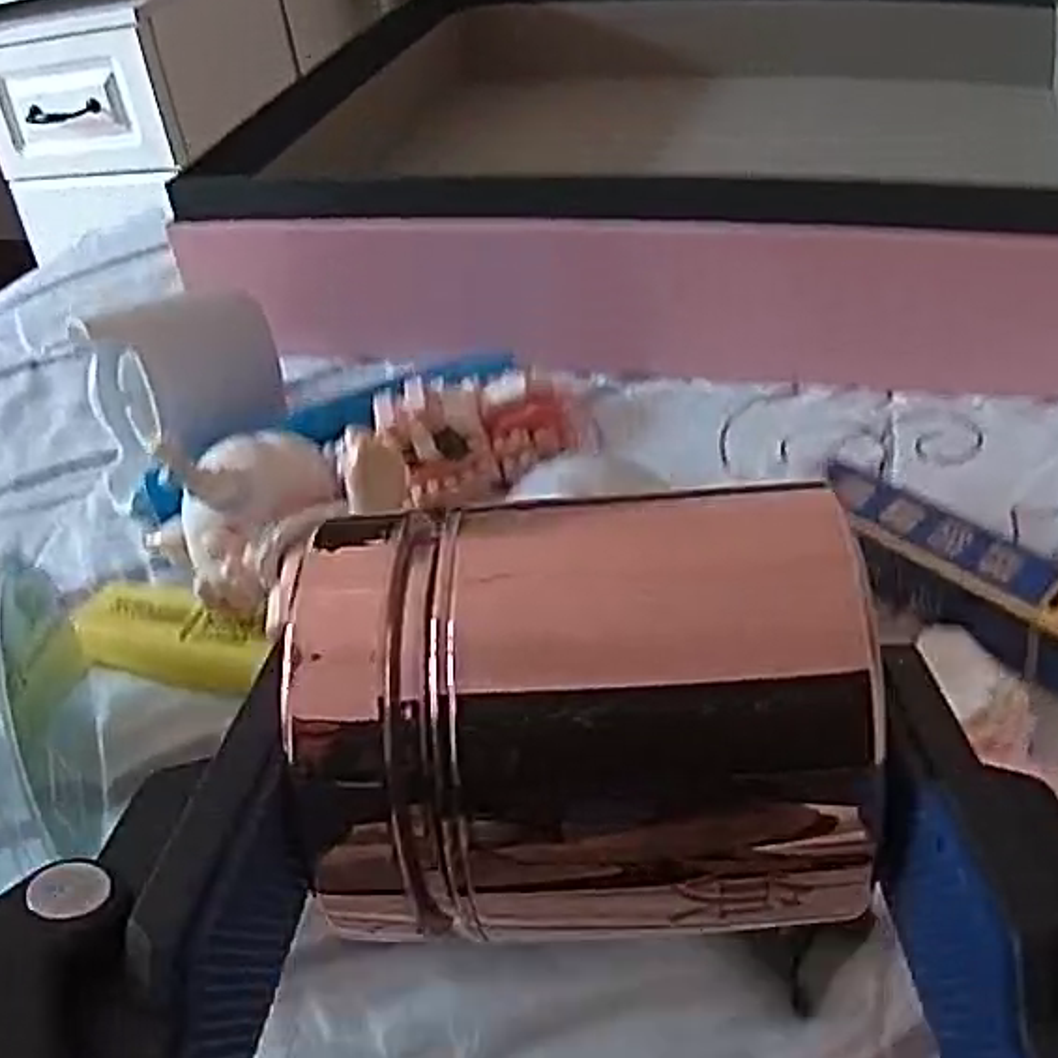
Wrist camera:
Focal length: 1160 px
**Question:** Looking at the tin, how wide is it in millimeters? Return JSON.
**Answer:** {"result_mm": 51}

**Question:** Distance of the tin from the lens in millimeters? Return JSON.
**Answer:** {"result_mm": 91}

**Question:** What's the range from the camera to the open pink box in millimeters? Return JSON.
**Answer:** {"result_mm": 288}

